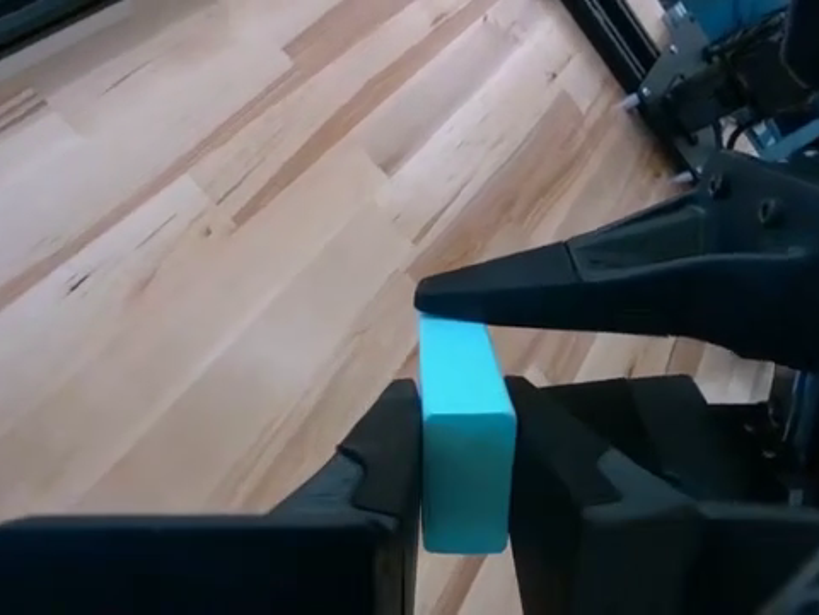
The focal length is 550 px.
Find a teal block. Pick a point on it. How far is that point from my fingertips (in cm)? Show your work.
Where the fingertips would meet: pixel (461, 409), depth ≈ 11.0 cm
Teal block: pixel (461, 402), depth ≈ 8.6 cm
Forward = object depth − fingertip depth = 8.6 − 11.0 = -2.4 cm
Right of the fingertips ≈ -0.2 cm
Down from the fingertips ≈ -0.5 cm
Total distance = √(forward² + right² + down²) = √((-2.4)² + (-0.2)² + (-0.5)²) = 2.5 cm
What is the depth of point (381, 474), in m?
0.068
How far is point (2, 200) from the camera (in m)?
0.266
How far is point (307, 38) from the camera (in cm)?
37.9
